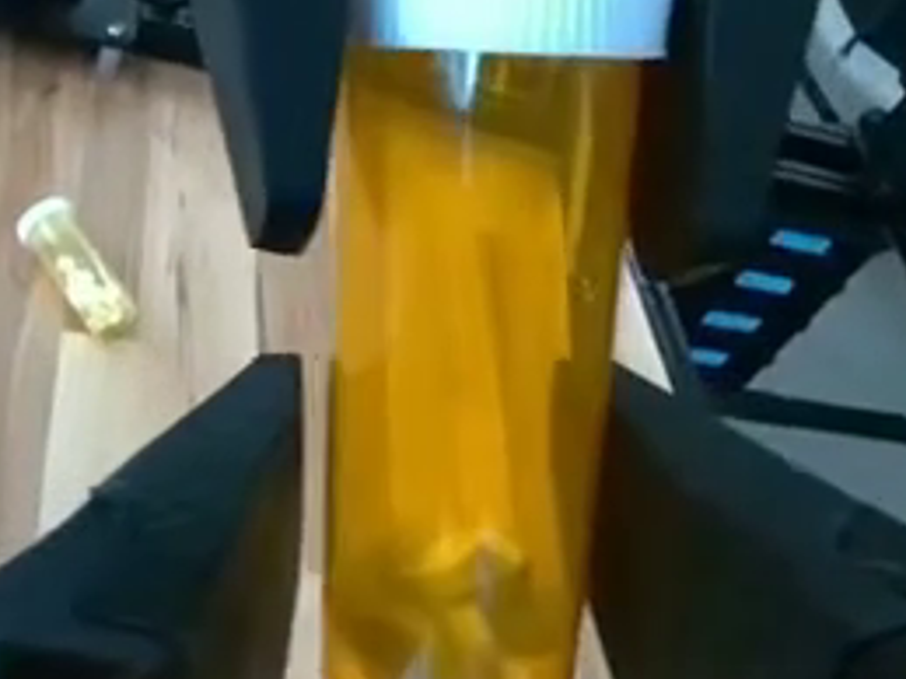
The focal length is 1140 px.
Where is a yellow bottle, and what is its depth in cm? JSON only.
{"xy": [508, 36], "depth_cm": 8.3}
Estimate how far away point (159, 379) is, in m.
0.48
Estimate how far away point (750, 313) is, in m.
0.81
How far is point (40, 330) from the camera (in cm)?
48.1
